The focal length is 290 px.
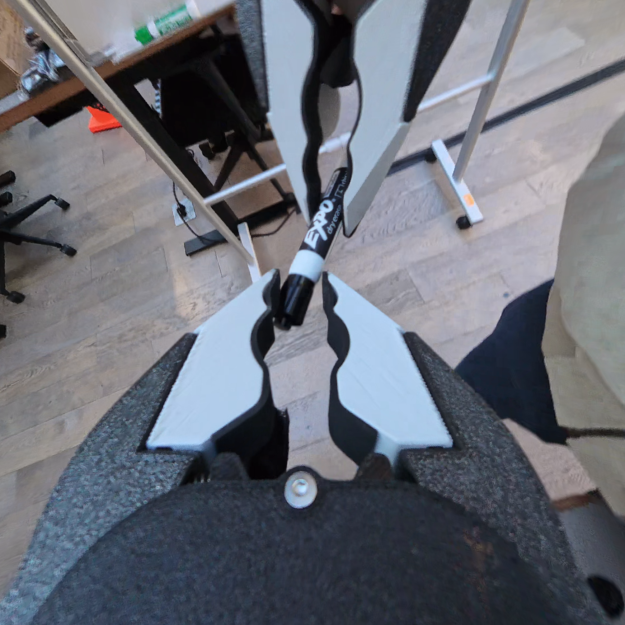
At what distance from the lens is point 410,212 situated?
127.8cm

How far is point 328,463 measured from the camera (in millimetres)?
1078

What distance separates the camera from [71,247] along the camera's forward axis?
160.6cm

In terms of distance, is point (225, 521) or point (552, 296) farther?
point (552, 296)

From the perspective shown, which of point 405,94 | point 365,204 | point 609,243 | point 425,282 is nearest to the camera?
point 405,94

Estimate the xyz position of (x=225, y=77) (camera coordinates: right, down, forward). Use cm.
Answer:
(-31.1, -83.8, 98.3)

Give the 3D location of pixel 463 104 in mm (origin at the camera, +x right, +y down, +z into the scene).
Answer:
(723, -1006, 1365)

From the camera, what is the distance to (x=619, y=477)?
251mm

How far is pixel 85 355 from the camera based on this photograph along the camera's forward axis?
142.8 cm

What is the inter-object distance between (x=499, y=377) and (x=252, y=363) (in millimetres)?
525

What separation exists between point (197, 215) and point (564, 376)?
5.350 ft

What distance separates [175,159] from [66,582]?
118.0cm

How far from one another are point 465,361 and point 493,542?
0.694 m

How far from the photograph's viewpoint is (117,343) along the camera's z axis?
141.1 centimetres

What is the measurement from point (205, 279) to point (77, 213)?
1.085m

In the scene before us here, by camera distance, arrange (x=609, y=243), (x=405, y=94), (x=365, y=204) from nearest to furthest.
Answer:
(x=405, y=94)
(x=365, y=204)
(x=609, y=243)

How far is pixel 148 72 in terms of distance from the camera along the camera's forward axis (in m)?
0.714

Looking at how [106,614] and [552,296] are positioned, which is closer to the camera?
[106,614]

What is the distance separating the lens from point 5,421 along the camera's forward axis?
1414 millimetres

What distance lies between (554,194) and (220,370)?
155.3 centimetres

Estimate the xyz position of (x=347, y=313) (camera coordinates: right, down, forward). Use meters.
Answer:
(0.012, 0.000, 0.104)

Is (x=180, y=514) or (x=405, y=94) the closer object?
(x=180, y=514)

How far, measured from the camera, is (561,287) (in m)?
0.237
